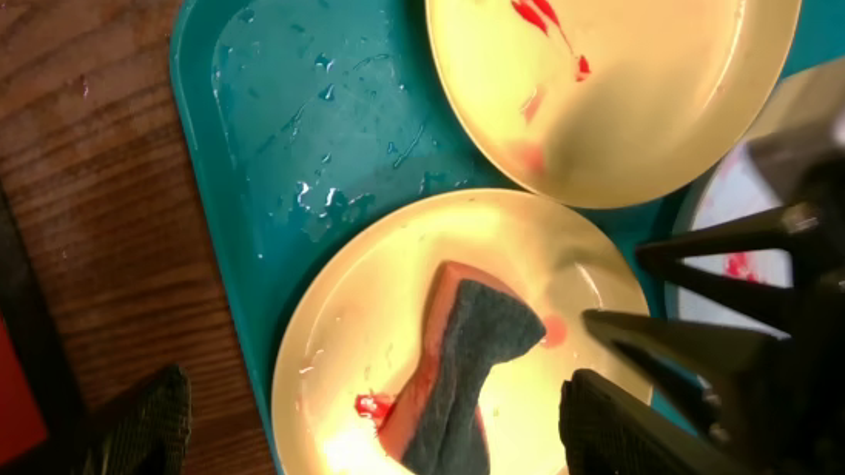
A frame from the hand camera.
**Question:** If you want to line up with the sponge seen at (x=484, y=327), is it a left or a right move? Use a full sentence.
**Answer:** To bring the tool in line with the sponge seen at (x=484, y=327), nudge it right.

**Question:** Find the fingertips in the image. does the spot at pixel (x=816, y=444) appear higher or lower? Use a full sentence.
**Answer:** The spot at pixel (x=816, y=444) is lower in the image.

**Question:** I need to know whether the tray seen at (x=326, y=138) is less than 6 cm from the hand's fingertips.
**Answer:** no

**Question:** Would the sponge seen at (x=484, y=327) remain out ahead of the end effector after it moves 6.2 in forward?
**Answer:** no

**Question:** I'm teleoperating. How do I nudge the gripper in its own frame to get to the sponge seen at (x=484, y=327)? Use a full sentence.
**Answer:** Move the gripper 4.7 cm to the right, 6.6 cm down and 10.1 cm forward.

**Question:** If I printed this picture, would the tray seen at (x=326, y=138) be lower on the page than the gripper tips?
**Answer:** No.

